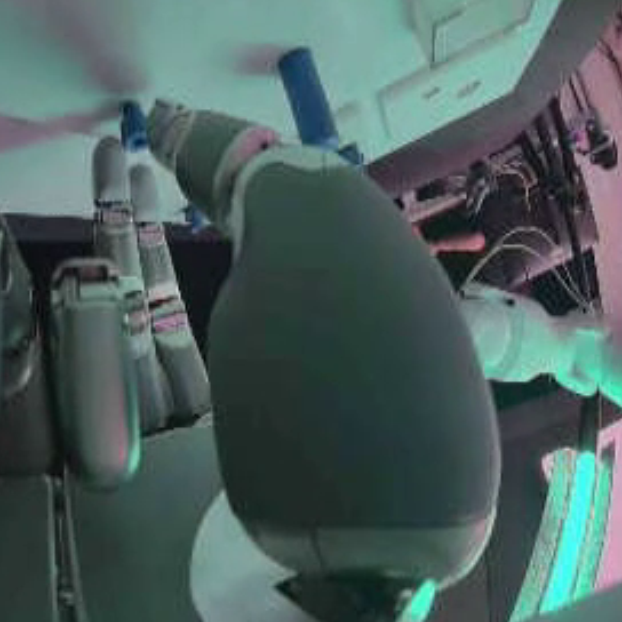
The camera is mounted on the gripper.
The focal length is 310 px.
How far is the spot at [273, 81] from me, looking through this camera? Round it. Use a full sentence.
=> In camera coordinates, the spot at [273, 81] has a depth of 6 inches.
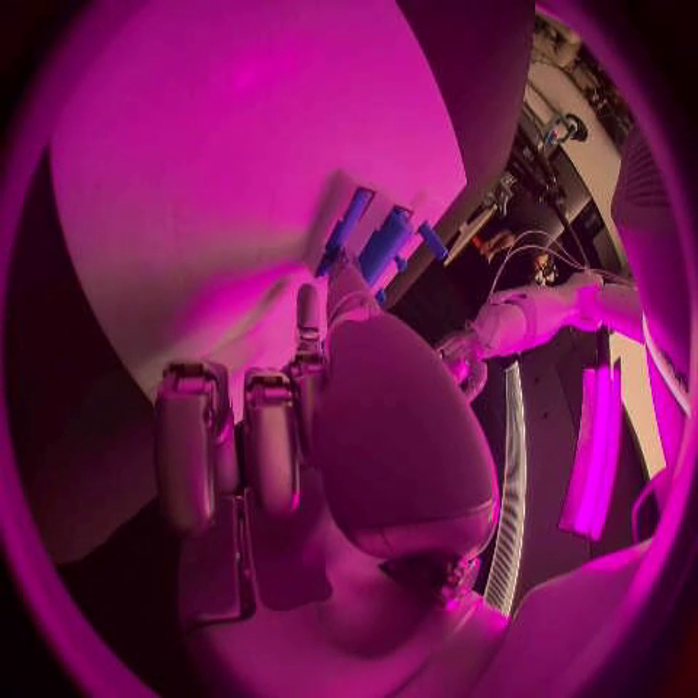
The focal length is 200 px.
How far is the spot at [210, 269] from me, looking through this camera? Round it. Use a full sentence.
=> In camera coordinates, the spot at [210, 269] has a depth of 3 inches.
